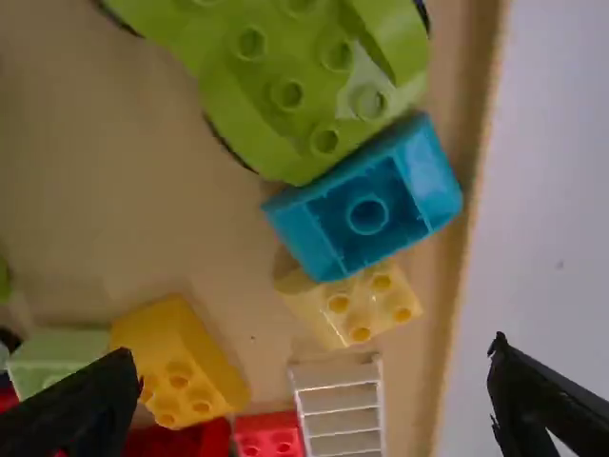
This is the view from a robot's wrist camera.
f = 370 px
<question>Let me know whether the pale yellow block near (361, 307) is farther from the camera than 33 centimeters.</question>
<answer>no</answer>
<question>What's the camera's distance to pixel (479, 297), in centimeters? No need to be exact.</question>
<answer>From the lens, pixel (479, 297) is about 16 centimeters away.</answer>
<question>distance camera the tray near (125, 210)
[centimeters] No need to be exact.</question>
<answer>In camera coordinates, the tray near (125, 210) has a depth of 14 centimeters.</answer>
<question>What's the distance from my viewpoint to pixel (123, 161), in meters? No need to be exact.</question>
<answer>The z-distance from the camera to pixel (123, 161) is 0.13 meters.</answer>
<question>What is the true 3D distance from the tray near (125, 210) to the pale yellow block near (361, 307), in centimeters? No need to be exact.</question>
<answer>From the tray near (125, 210) to the pale yellow block near (361, 307) it is 9 centimeters.</answer>
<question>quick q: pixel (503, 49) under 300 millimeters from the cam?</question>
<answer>yes</answer>
